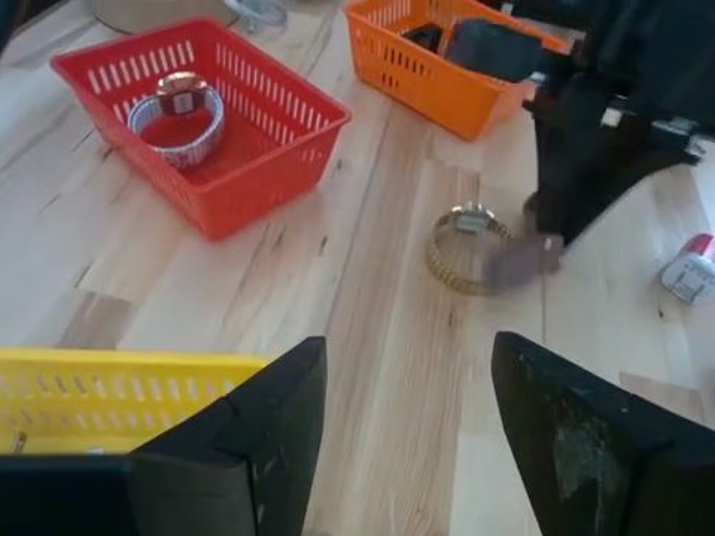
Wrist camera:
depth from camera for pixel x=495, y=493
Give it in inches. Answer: Approximately 8.6 in
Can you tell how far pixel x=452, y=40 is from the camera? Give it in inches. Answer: Approximately 8.7 in
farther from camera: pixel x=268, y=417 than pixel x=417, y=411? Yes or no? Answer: No
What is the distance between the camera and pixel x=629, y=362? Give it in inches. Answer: Approximately 10.6 in
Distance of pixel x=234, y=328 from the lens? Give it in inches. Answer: Approximately 10.1 in
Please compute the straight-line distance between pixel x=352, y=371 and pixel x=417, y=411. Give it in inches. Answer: Approximately 1.5 in
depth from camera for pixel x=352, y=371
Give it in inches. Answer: Approximately 9.8 in
